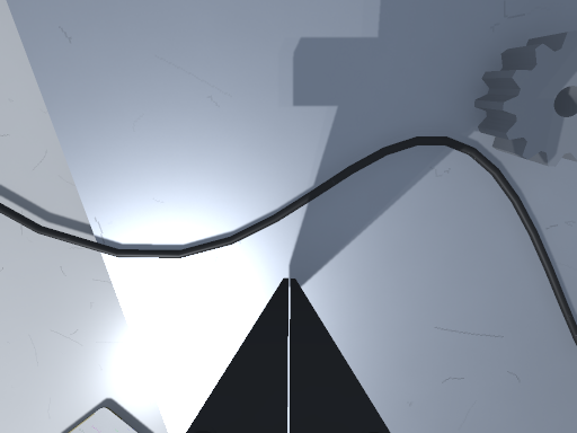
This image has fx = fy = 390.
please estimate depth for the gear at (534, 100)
0.132 m.
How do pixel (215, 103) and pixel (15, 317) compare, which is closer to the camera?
Pixel (215, 103).
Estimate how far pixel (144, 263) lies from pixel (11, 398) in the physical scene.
0.112 m.
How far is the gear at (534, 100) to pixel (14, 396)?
0.270 m.
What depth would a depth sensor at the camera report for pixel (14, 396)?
0.203 m.
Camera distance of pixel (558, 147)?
0.137 m.
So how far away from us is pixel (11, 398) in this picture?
0.203 m.
